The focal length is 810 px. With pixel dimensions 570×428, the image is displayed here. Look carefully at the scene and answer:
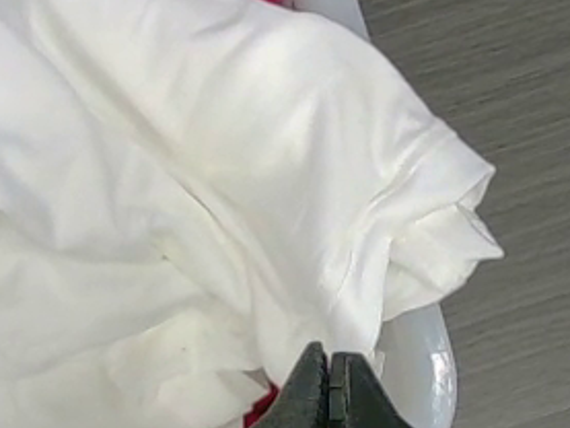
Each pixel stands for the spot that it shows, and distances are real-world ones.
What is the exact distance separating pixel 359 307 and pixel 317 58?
0.235 feet

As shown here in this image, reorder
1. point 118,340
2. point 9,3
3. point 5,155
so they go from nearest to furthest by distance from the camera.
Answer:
point 5,155 → point 9,3 → point 118,340

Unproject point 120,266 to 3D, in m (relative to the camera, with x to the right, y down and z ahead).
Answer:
(-0.045, 0.015, 0.226)

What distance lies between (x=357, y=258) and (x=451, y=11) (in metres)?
0.183

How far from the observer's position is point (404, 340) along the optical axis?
0.766ft

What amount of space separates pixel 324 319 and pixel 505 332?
5.57 inches

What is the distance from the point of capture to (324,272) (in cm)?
21.2

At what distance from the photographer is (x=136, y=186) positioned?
22.7cm

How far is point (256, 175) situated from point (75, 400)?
92 millimetres

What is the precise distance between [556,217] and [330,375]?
233mm

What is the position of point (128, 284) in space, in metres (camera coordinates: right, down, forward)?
(-0.043, 0.020, 0.228)

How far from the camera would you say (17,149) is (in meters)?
0.207

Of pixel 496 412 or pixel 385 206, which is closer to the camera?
pixel 385 206

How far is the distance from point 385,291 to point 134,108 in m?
0.089

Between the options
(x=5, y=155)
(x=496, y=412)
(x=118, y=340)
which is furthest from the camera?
(x=496, y=412)

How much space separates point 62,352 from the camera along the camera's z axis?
0.230 metres

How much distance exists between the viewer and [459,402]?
326mm

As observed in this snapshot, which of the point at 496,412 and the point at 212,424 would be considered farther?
the point at 496,412

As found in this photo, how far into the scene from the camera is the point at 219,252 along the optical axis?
0.232 metres

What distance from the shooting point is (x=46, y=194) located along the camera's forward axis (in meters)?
0.208

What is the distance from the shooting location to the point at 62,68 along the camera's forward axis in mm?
237

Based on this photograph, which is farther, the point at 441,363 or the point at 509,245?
the point at 509,245

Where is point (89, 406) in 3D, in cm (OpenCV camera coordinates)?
(-6.0, 6.0, 25.3)
